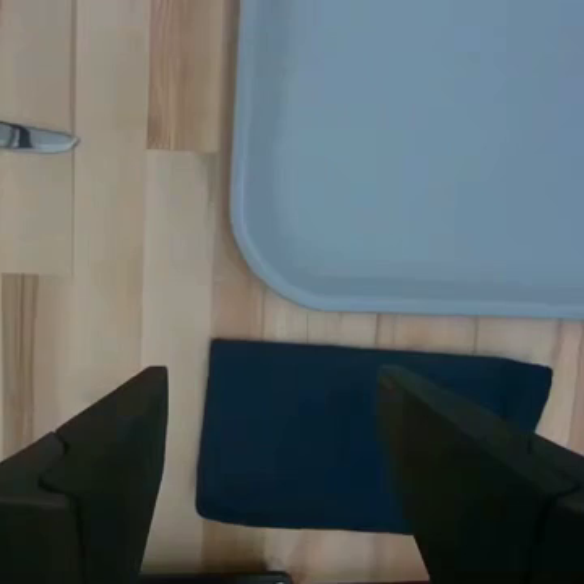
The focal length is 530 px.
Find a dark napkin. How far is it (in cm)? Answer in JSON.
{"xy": [367, 430], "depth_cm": 35.0}
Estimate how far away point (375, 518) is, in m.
0.356
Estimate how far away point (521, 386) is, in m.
0.352
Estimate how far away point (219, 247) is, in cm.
33.7
